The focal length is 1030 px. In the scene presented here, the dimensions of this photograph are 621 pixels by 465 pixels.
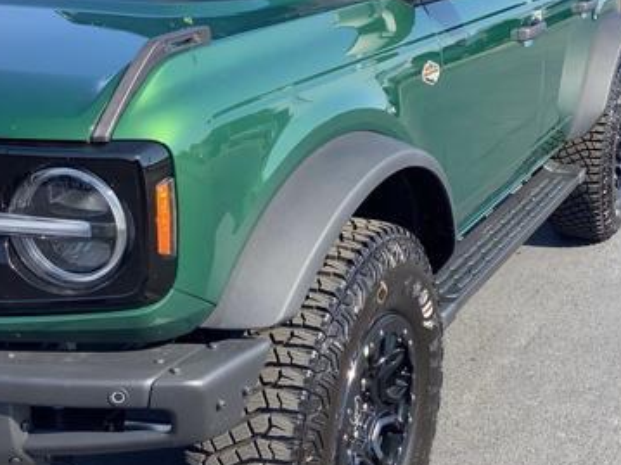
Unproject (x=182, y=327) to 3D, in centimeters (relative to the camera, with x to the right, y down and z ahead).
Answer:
(-26, 20, 213)

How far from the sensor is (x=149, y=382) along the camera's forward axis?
79.2 inches

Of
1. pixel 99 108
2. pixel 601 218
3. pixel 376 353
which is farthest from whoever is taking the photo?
pixel 601 218

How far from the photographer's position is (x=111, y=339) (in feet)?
6.99

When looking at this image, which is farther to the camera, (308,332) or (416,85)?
(416,85)

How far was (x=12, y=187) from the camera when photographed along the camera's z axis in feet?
6.71

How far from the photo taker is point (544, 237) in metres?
5.76

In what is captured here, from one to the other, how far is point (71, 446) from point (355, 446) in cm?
80

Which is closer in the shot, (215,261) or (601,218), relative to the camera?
(215,261)

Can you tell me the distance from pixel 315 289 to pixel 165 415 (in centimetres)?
50

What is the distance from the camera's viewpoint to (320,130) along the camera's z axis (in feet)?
8.09

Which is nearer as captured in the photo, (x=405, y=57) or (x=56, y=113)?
(x=56, y=113)

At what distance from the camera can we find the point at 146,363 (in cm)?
208

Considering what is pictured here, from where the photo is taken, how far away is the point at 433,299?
9.42 feet

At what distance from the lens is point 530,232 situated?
400 cm

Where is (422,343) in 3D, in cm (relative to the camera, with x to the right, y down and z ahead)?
(31, 30, 286)

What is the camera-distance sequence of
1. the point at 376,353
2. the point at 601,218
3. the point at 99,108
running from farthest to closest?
the point at 601,218
the point at 376,353
the point at 99,108

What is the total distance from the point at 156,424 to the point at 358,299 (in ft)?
1.94

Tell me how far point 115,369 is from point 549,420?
2044 mm

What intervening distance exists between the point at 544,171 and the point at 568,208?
542 millimetres

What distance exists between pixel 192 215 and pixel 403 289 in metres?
0.81

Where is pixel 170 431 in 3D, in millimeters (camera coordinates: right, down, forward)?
(-278, 394, 2059)

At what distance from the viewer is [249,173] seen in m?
2.22
